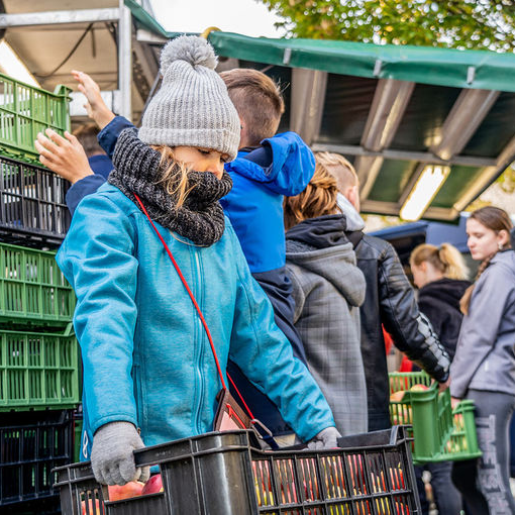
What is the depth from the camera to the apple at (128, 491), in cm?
177.0
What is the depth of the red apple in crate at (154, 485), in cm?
178.4
